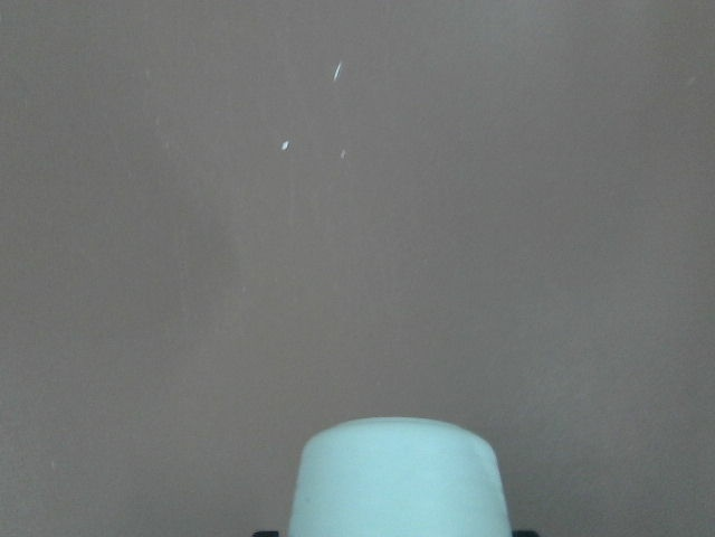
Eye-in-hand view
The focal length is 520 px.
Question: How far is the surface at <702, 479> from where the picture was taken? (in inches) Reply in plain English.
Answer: Relative to the camera, the surface at <702, 479> sits at a depth of 13.3 in.

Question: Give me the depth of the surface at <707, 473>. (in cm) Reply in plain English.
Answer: The estimated depth of the surface at <707, 473> from the camera is 33.9 cm.

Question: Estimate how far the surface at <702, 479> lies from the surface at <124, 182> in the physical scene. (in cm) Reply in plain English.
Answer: Measured point to point, the surface at <124, 182> and the surface at <702, 479> are 39.6 cm apart.

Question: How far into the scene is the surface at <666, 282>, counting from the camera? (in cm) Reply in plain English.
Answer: The surface at <666, 282> is at a depth of 32.4 cm.

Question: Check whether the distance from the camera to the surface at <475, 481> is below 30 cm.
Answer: yes

